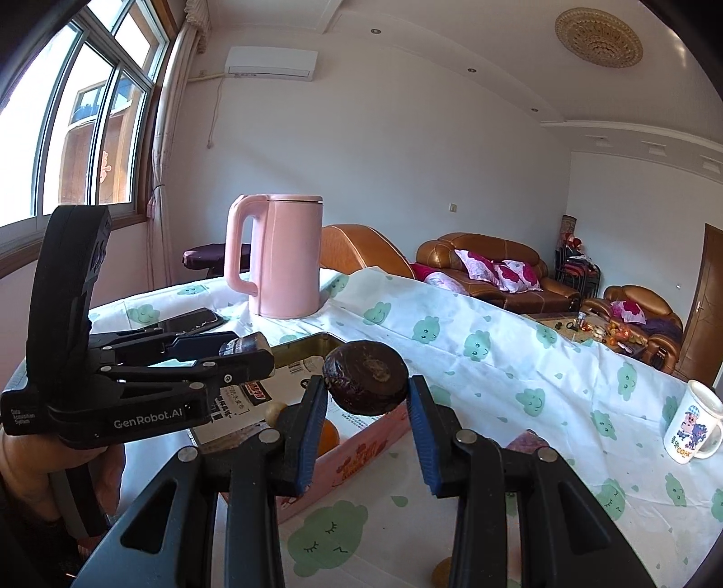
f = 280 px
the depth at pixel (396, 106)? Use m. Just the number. 2.20
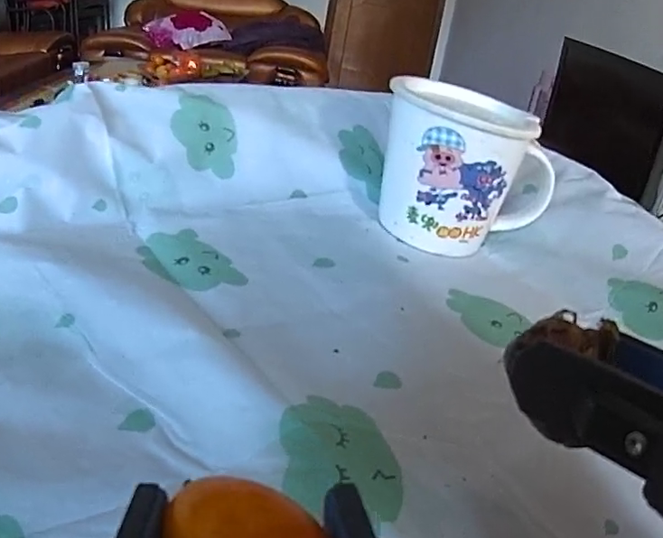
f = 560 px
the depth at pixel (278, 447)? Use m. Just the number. 0.18
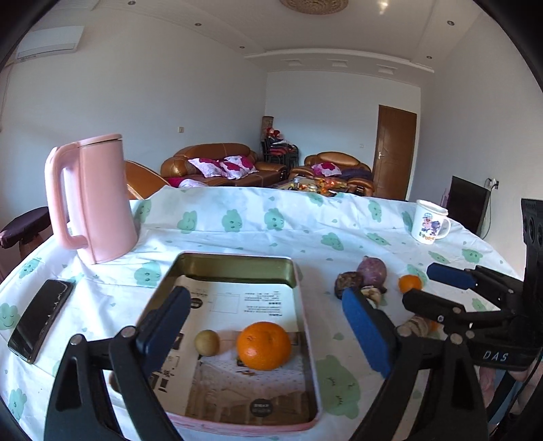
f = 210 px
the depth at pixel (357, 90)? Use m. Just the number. 3.35
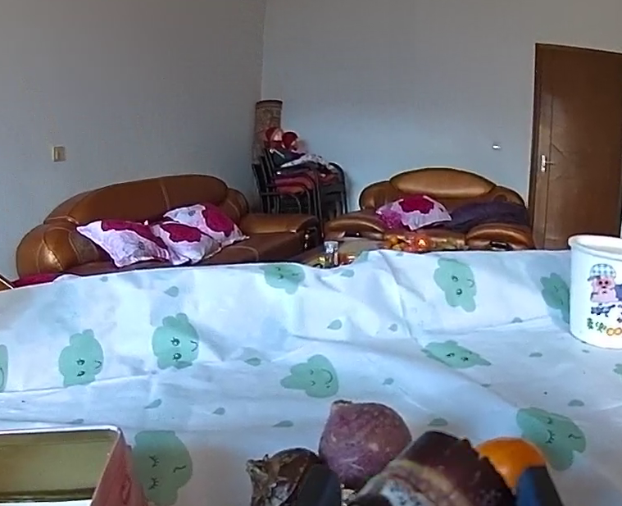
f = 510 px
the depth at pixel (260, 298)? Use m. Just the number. 0.47
